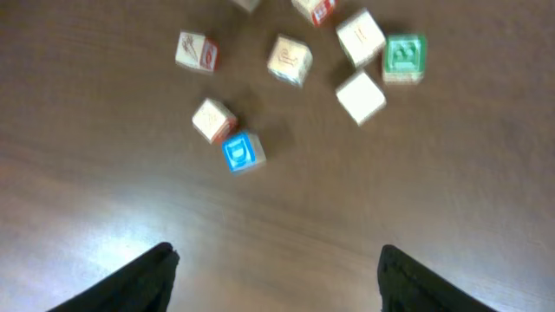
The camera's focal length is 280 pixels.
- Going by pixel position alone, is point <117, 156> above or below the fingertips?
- In the photo, point <117, 156> is above the fingertips.
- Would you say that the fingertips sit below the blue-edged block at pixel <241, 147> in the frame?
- Yes.
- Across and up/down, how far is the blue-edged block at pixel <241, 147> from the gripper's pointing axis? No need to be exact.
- Move the gripper 3 centimeters to the left and 4 centimeters down.
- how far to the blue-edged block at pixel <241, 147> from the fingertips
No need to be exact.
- Close to 19 centimeters.
